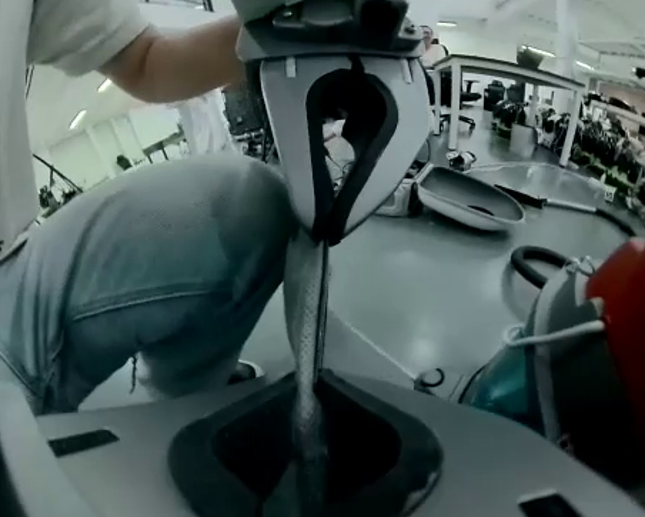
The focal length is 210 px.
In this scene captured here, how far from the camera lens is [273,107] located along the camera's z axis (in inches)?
3.81

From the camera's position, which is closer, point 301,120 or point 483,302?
point 301,120

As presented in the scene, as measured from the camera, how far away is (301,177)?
0.340 feet

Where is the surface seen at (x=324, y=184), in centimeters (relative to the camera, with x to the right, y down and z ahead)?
(0.1, -3.7, 10.5)

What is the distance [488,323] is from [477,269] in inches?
7.76

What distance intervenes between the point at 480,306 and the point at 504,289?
11.5cm

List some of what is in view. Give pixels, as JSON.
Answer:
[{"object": "dust bag", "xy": [307, 326]}]

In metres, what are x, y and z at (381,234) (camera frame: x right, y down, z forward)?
(0.217, -0.086, 0.778)

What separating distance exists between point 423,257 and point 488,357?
351 mm

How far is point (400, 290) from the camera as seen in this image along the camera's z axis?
0.581 m

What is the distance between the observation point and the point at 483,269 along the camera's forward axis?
587 mm

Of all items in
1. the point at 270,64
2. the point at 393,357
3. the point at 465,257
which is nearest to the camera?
the point at 270,64

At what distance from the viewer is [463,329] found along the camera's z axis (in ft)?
1.517

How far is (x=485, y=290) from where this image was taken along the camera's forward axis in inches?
20.93

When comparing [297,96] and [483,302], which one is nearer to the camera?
[297,96]

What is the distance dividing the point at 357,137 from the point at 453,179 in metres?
0.929

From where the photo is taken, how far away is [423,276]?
1.991 feet

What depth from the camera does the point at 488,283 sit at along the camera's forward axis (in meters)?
0.547
